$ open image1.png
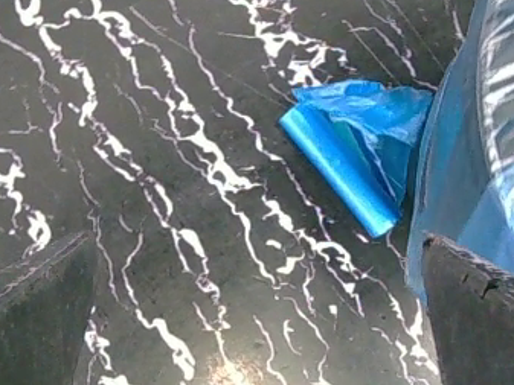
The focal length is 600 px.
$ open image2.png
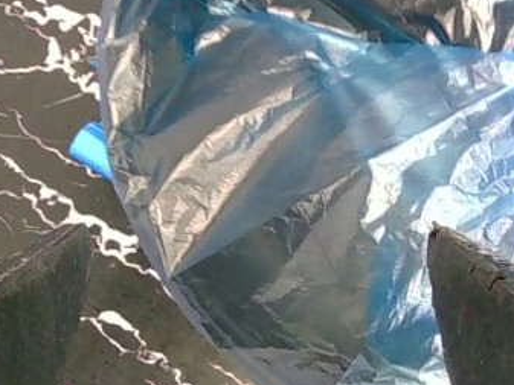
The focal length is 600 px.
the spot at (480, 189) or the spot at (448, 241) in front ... spot at (448, 241)
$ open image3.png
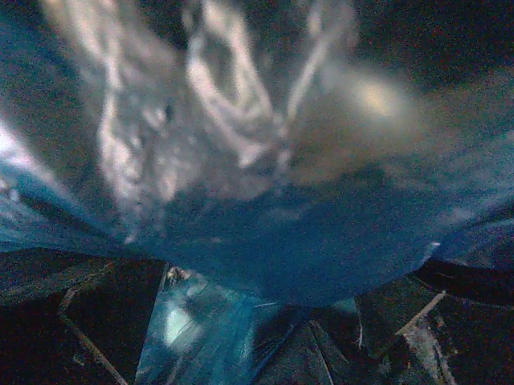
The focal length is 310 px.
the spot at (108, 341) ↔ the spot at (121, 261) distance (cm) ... 2.4
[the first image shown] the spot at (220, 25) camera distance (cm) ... 49.1
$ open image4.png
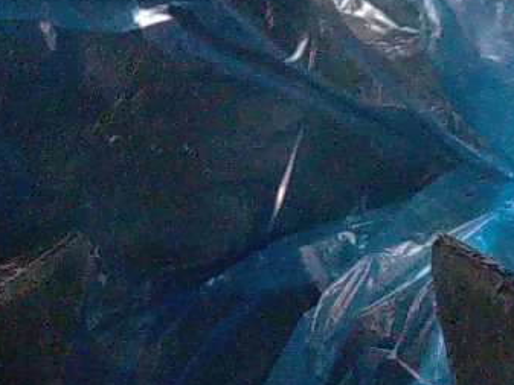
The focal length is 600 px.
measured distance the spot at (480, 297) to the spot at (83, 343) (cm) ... 9.0
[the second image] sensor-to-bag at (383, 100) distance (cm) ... 18.0
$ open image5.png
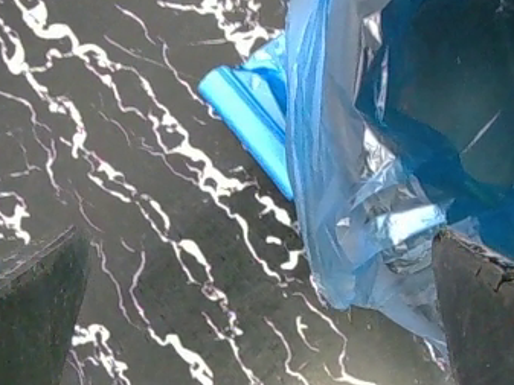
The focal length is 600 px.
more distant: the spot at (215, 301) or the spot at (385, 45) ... spot at (215, 301)
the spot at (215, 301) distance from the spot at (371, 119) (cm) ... 31.4
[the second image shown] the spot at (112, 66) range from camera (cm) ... 17.5
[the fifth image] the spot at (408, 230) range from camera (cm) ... 17.3
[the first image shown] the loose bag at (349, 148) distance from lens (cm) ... 45.5
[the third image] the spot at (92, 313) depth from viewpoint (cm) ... 8.5
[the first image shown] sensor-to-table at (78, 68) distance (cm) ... 49.5
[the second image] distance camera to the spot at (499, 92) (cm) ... 17.6
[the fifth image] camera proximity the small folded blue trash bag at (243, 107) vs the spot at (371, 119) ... spot at (371, 119)
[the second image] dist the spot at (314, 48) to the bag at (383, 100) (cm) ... 3.4
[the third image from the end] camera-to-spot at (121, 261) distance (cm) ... 10.2
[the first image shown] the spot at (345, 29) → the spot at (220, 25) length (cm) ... 10.4
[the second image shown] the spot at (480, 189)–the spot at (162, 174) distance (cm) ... 9.3
